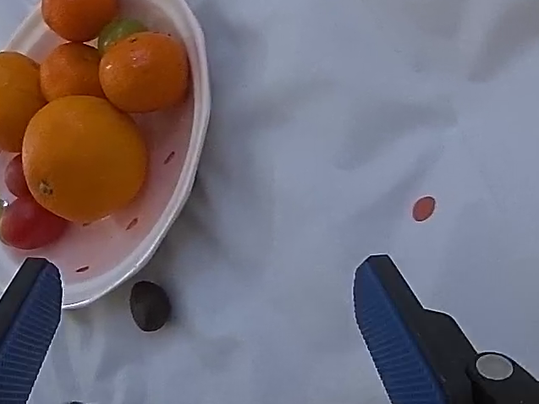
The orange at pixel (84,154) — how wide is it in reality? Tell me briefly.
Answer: The orange at pixel (84,154) measures 6.1 cm across.
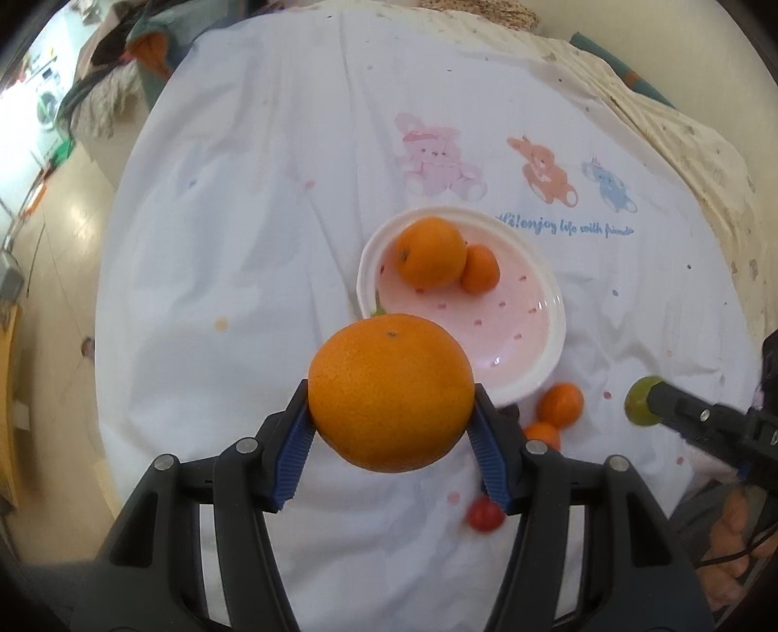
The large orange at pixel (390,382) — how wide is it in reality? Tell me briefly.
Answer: The large orange at pixel (390,382) measures 5.6 cm across.
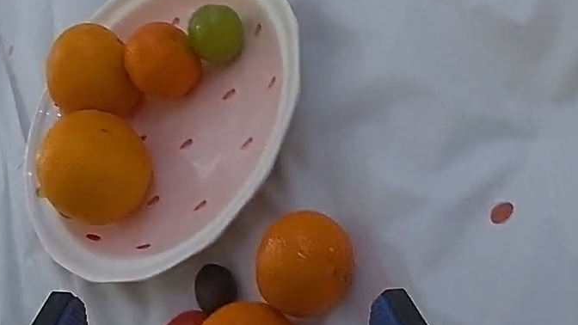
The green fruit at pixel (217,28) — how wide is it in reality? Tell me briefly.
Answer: The green fruit at pixel (217,28) measures 3.0 cm across.
